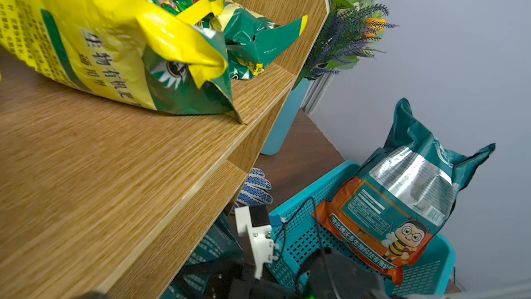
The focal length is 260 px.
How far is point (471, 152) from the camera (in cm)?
61.9
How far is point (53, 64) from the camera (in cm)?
11.0
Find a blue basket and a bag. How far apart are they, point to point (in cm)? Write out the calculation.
Blue basket: at (425, 276), depth ≈ 48.6 cm
Bag: at (391, 208), depth ≈ 44.4 cm
Gap in the image plane ≈ 15.4 cm
Depth gap = 48.6 - 44.4 = 4.2 cm
Straight-line distance = sqrt(gap in the image plane^2 + depth gap^2) = sqrt(15.4^2 + 4.2^2) = 16.0 cm
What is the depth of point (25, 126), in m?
0.122
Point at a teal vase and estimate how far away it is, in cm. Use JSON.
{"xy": [279, 139], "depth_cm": 67.6}
